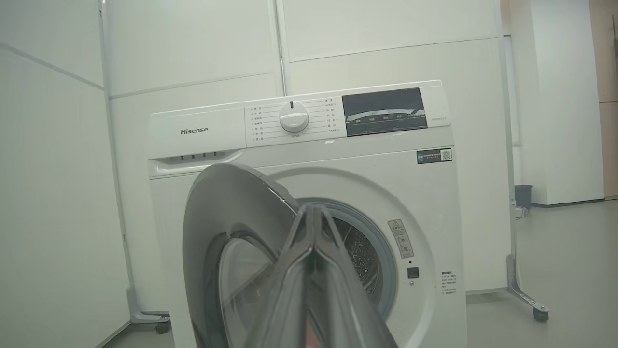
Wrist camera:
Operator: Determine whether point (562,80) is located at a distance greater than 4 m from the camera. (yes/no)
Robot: no
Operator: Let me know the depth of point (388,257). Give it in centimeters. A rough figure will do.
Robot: Somewhere near 46 cm.
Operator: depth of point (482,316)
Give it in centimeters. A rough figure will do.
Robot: 97 cm, roughly.
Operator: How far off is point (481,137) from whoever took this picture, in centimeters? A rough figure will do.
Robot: 98 cm, roughly.
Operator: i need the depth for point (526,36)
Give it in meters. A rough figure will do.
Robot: Point (526,36) sits about 2.43 m away.
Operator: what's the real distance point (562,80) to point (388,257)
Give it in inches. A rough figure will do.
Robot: About 135 in apart.
